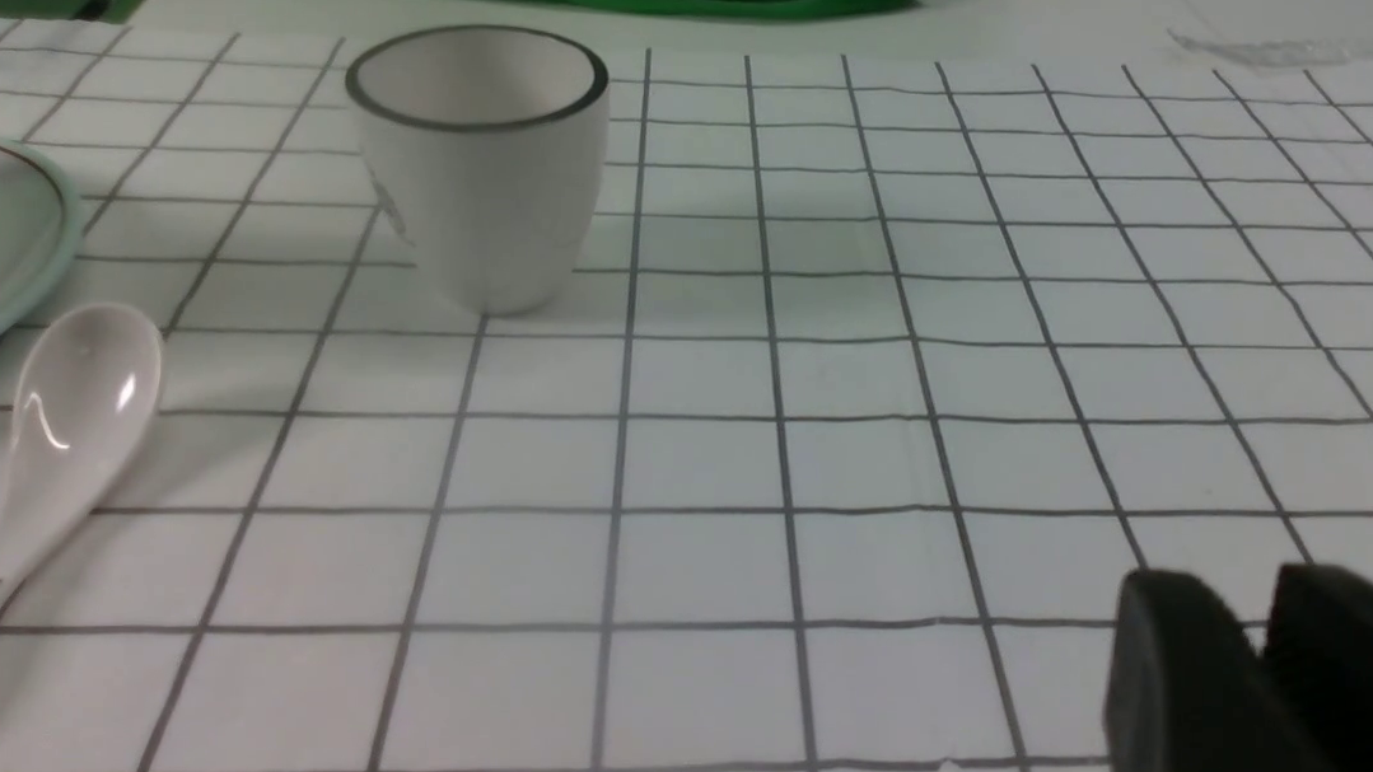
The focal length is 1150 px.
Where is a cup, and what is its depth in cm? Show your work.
Position in the image: (475, 97)
Edge pixels: (476, 26), (476, 310)
Apparent size = 310 - 26 = 284 px
Real size: about 9.3 cm
Distance from the camera = focal length * real size / apparent size = 1150 * 9.3 / 284 = 37.7 cm
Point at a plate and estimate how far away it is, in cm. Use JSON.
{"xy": [28, 195], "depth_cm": 39.2}
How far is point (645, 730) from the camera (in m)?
0.265
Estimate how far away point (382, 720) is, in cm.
26.3
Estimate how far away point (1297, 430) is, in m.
0.368
